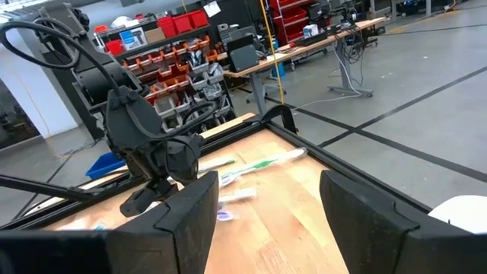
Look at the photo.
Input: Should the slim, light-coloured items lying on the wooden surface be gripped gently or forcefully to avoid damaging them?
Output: Gently
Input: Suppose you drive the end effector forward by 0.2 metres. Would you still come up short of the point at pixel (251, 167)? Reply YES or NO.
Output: YES
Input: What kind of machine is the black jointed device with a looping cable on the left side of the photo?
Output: Robot
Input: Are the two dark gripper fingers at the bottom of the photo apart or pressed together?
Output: Apart
